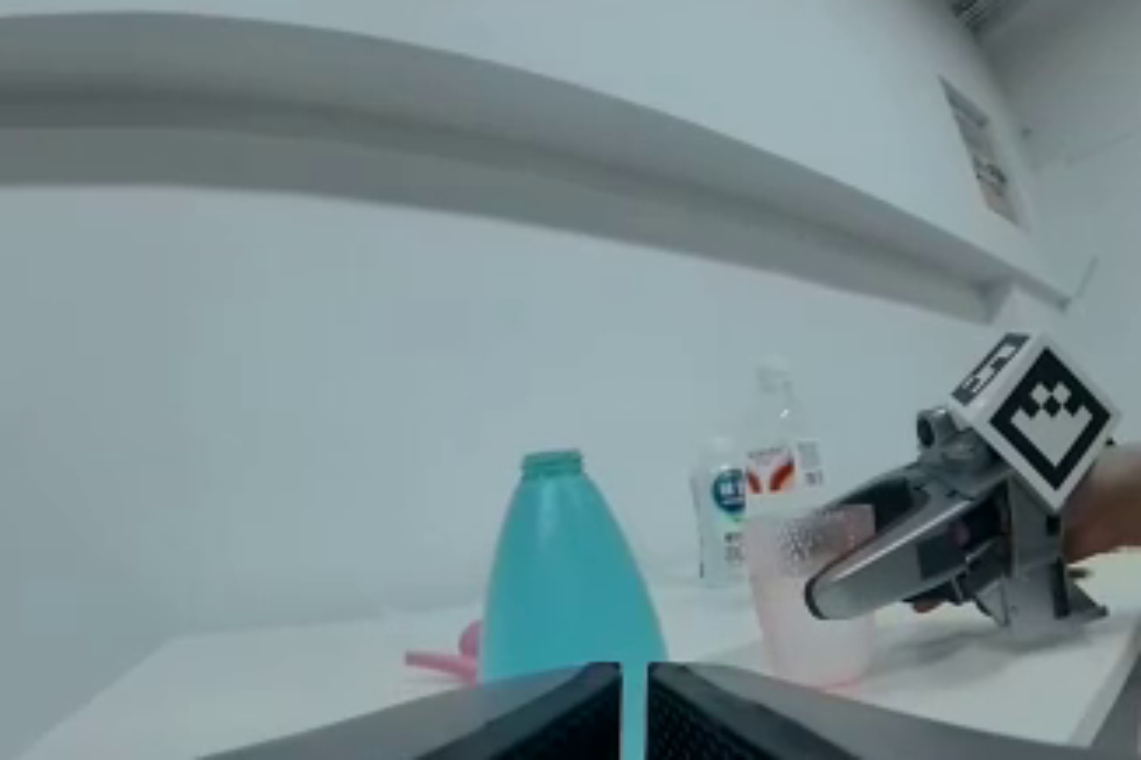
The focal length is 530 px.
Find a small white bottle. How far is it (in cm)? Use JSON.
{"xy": [719, 481], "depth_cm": 56.3}
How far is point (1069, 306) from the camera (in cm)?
184.7
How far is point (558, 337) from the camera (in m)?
0.81
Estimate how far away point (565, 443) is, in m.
0.78
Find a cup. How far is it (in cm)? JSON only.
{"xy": [789, 544], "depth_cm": 26.4}
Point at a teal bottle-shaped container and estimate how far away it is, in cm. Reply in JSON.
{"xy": [572, 600], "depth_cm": 16.6}
